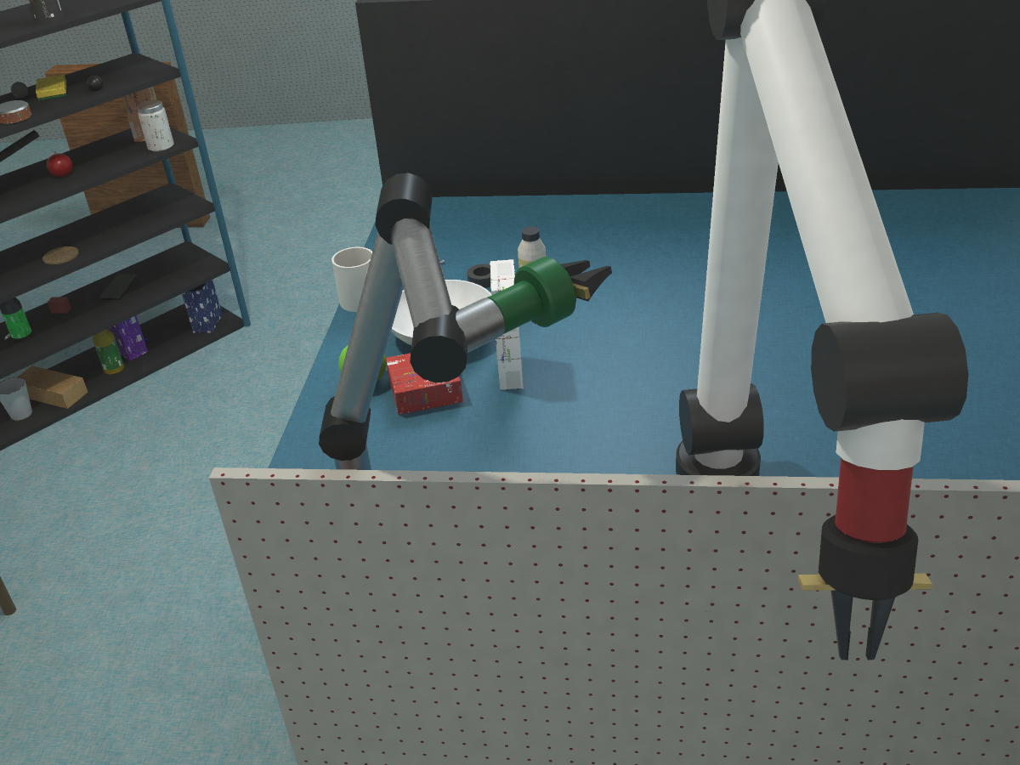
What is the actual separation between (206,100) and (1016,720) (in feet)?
14.008

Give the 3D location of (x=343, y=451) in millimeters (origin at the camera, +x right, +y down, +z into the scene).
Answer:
(-211, 88, 1355)

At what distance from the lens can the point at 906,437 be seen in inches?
32.55

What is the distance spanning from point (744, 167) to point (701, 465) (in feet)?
1.492

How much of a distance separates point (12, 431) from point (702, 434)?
7.819 ft

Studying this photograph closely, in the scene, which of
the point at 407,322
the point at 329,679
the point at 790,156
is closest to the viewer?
the point at 790,156

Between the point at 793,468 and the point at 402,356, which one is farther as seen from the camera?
the point at 402,356

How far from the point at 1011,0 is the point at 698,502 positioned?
1.219m

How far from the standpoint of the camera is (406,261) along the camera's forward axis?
114.9 cm

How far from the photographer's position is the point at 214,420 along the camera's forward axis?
306.2 centimetres

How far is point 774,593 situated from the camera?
53.79 inches

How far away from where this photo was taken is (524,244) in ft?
5.962

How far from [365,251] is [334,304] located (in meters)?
1.709

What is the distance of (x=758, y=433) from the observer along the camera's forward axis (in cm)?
136.6

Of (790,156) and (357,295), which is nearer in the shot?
(790,156)

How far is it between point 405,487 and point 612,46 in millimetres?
1082

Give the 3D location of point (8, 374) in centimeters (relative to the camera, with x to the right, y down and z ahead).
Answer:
(-138.3, -2.2, 294.3)

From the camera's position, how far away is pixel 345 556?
4.614 ft

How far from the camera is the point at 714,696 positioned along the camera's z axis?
1.498m

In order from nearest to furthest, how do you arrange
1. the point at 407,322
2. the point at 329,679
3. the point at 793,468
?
the point at 793,468, the point at 329,679, the point at 407,322

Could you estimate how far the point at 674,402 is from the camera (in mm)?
1589

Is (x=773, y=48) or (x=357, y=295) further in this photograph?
(x=357, y=295)

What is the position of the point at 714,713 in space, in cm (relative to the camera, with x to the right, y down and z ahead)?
(29.1, 47.1, 152.0)
